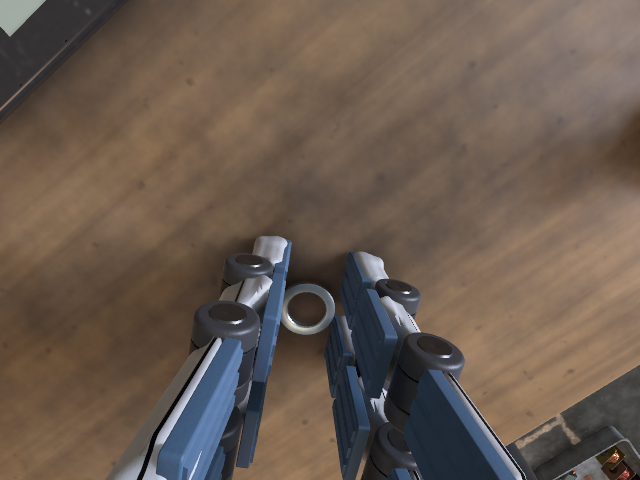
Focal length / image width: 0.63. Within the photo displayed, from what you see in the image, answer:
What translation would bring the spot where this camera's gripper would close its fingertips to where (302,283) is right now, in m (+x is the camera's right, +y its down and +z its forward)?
(-0.003, -0.013, 0.015)

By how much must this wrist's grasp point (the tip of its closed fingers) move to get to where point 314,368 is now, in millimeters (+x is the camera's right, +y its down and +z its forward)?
(1, 25, 29)

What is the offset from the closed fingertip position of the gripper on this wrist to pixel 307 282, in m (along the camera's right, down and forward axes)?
(-0.001, -0.014, 0.015)

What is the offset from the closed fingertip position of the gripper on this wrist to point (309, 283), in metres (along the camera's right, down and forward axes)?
(0.000, -0.013, 0.015)

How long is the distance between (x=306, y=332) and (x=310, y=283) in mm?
21

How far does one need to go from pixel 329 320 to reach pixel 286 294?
0.02m

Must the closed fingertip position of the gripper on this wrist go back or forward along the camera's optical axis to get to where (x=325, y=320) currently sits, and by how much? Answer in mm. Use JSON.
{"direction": "forward", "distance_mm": 19}

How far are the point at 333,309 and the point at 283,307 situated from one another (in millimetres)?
20

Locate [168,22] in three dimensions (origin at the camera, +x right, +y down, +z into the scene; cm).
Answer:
(-4.9, -7.0, 13.3)

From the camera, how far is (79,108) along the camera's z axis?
140 millimetres

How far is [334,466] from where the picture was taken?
192 mm

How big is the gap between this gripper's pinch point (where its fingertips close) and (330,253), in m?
0.03

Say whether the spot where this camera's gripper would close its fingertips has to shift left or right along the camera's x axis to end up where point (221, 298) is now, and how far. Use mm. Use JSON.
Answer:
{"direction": "left", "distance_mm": 24}

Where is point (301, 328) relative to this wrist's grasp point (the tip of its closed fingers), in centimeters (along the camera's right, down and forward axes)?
(-0.4, 0.5, 2.0)

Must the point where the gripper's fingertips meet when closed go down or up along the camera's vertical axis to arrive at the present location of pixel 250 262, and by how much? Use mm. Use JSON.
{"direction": "up", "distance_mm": 23}

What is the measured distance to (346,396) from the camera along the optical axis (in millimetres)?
123

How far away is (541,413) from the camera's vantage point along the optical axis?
18.8 centimetres

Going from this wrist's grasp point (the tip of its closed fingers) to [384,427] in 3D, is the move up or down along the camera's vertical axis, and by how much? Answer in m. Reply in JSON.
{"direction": "down", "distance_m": 0.020}

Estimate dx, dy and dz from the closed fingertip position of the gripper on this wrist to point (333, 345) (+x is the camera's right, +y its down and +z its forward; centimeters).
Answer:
(0.9, 0.9, 0.9)

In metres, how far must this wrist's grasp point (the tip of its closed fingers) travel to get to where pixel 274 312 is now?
0.05
